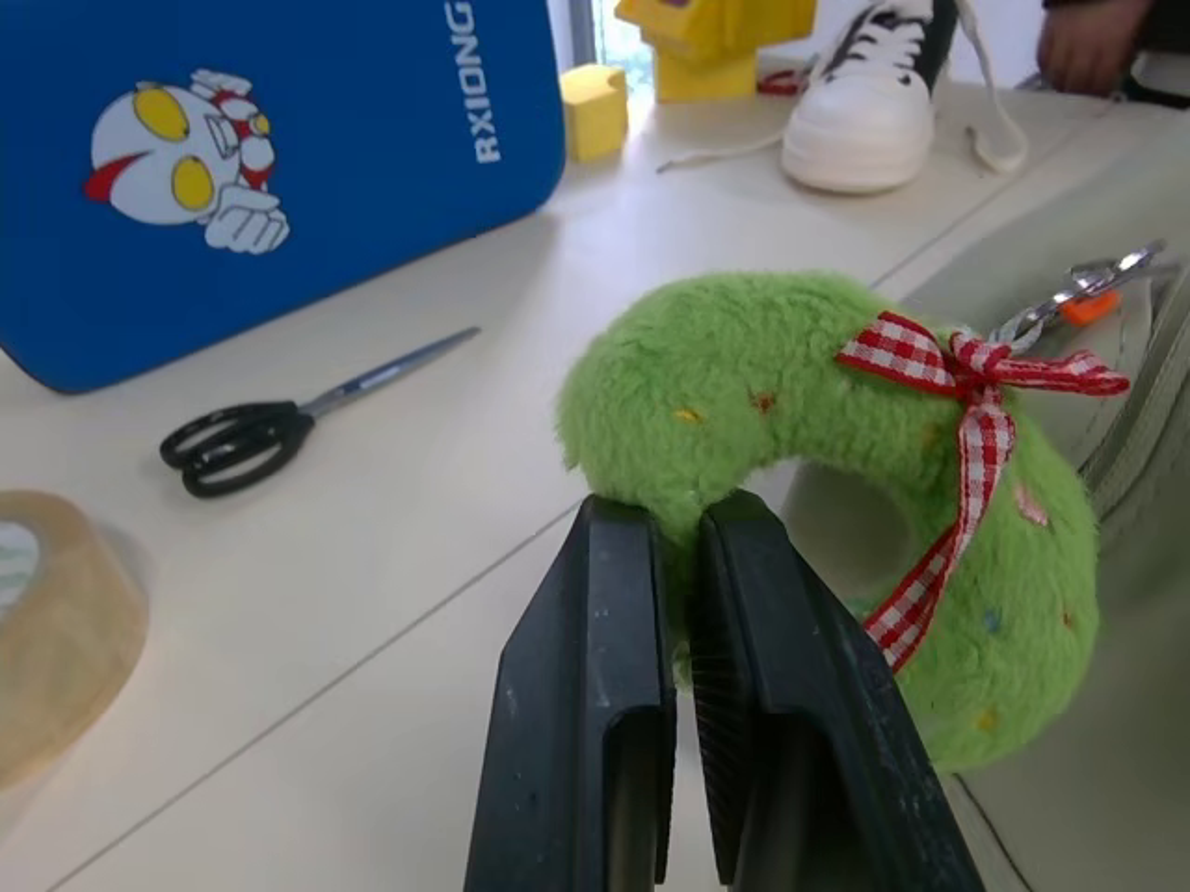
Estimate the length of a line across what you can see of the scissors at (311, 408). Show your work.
True size: about 16.5 cm
Edge pixels: (181, 473), (474, 327)
Size in pixels = sqrt((474 - 181)^2 + (473 - 327)^2) = 327 px
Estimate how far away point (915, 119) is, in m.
0.500
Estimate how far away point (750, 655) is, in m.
0.065
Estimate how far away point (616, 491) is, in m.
0.086
